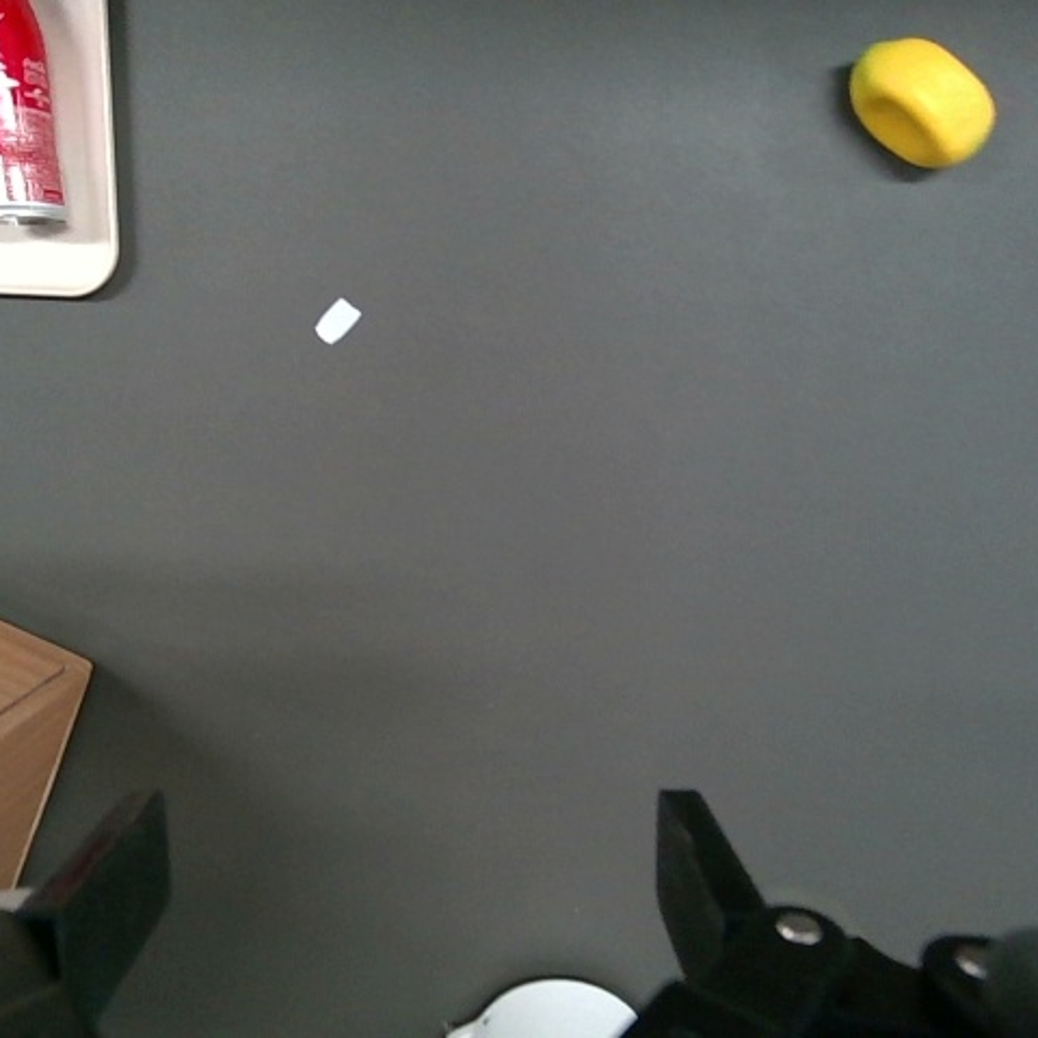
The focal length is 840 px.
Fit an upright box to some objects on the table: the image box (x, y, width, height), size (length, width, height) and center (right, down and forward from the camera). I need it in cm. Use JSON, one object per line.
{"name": "yellow lemon", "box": [850, 37, 145, 132], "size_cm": [8.5, 5.0, 4.7], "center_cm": [23.2, -24.3, 50.6]}

